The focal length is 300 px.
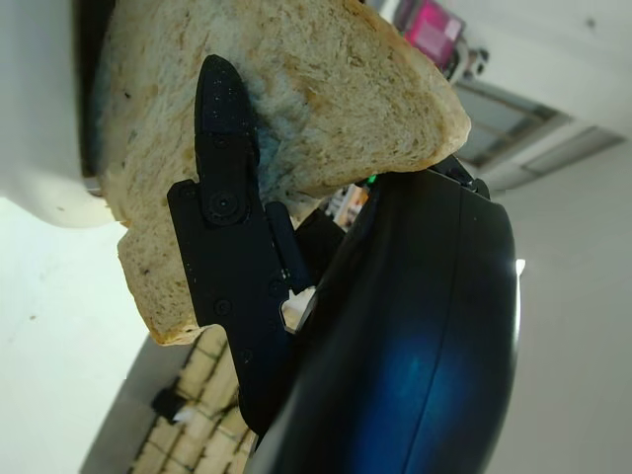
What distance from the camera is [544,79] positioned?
238.7 cm

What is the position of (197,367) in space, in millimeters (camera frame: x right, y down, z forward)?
(-1174, 1421, 3148)

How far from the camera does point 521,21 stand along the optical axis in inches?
80.24

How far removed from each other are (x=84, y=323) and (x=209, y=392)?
302.0cm

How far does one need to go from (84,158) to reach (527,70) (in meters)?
3.210

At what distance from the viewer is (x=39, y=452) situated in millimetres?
440

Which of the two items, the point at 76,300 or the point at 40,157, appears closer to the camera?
the point at 40,157

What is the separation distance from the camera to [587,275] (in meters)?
2.296

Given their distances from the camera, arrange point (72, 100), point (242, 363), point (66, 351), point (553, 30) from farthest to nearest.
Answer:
1. point (553, 30)
2. point (66, 351)
3. point (72, 100)
4. point (242, 363)

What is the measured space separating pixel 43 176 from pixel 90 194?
2.0 centimetres

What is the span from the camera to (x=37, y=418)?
40.8cm

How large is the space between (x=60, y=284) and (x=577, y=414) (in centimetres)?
279.6

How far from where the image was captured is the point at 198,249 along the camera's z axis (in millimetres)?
76

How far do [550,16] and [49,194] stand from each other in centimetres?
286.8

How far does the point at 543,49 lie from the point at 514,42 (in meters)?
0.208

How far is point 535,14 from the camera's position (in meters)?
1.954

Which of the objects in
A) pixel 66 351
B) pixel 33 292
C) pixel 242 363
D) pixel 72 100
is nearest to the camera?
pixel 242 363

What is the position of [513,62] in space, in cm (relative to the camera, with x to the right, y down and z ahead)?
(166.1, -138.5, 238.2)

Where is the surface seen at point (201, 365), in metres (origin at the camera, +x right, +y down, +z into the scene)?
(-1.120, 1.399, 3.145)

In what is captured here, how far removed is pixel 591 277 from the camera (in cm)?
225.8

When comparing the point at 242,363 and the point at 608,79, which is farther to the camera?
the point at 608,79

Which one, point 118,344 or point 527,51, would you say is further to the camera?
point 527,51

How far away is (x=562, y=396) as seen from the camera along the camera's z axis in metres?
2.020
